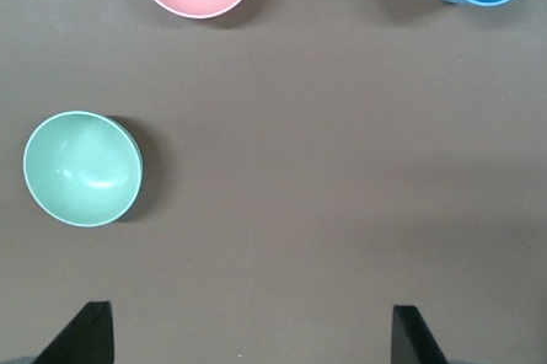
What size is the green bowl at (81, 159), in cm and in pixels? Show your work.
Physical size: about 13.3 cm
Edges: (25, 149), (139, 187)
Apparent size = sqrt((139 - 25)^2 + (187 - 149)^2) = 120 px
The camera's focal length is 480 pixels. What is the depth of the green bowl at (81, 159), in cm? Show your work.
Distance = focal length * physical size / apparent size = 480 * 13.3 / 120 = 53.2 cm
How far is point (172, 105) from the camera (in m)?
0.576
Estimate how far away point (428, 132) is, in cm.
57.5
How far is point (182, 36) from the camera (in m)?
0.561
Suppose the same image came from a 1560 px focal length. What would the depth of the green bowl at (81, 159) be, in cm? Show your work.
Distance = focal length * physical size / apparent size = 1560 * 13.3 / 120 = 172.9 cm
